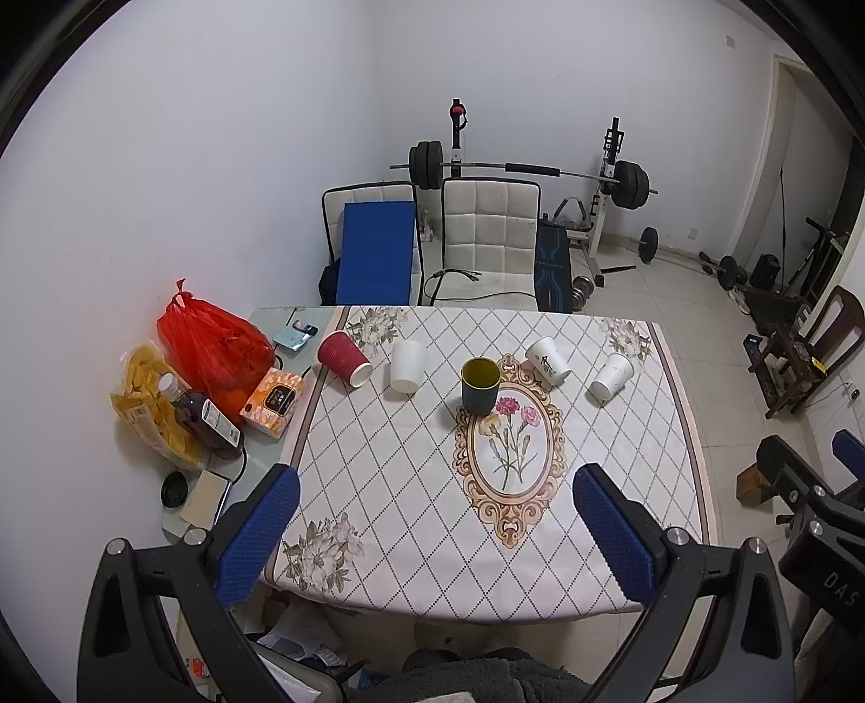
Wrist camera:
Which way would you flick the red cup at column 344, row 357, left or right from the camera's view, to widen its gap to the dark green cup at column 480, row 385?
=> left
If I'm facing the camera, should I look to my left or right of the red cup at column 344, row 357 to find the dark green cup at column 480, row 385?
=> left
